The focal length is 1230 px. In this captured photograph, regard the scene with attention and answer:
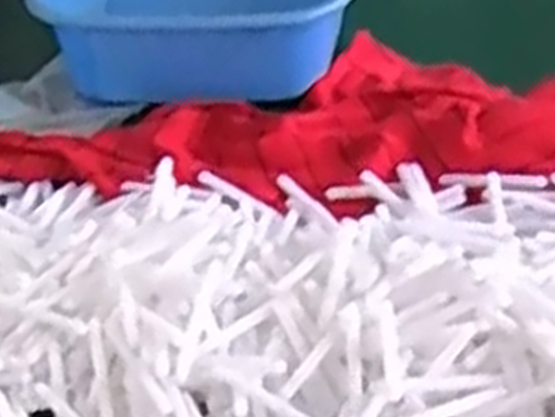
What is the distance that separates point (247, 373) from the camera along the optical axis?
1.801ft

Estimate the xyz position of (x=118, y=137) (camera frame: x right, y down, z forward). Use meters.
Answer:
(-0.093, -0.041, 0.721)

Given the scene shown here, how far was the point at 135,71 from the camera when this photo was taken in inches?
29.52

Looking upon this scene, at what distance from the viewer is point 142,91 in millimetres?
762

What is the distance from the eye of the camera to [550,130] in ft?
2.27

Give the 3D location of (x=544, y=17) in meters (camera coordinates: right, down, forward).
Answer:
(0.236, -0.168, 1.108)

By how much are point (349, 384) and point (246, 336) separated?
0.05 metres

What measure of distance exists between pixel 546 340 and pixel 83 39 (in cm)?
34.7

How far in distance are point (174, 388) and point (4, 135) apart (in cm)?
23.3

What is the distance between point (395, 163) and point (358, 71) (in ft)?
0.35

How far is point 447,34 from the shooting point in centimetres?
113.1

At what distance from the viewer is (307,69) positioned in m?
0.77

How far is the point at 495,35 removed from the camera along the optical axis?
1.12 m

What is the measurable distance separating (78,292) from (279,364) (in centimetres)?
10.7

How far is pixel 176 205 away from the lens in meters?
0.65

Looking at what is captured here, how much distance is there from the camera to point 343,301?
56.4 cm

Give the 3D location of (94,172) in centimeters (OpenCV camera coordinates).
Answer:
(-10.3, -2.0, 69.2)
